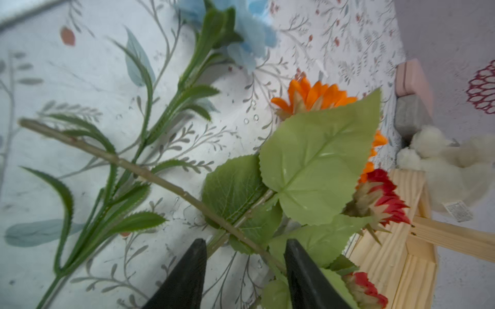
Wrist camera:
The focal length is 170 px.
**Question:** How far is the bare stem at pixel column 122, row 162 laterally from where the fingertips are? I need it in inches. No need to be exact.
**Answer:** Should be 3 inches to the left.

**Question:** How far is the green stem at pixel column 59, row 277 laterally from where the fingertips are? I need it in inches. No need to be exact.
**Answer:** Should be 4 inches to the left.

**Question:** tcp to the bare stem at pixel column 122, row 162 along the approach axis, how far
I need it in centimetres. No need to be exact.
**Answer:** 3 centimetres along the approach axis.

